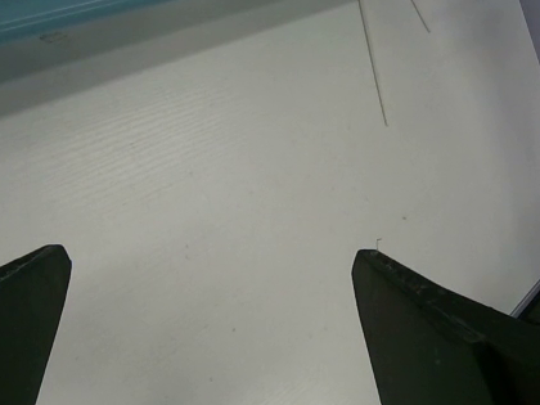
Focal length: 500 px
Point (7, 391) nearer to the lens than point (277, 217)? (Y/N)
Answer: Y.
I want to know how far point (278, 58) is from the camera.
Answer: Around 431 millimeters.
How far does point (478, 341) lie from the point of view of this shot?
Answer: Around 82 millimeters.
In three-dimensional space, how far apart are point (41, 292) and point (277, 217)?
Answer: Around 297 millimeters.
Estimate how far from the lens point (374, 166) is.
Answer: Around 492 millimeters.
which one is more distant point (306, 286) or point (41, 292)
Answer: Point (306, 286).
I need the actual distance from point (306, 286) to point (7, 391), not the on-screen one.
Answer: Around 336 millimeters.
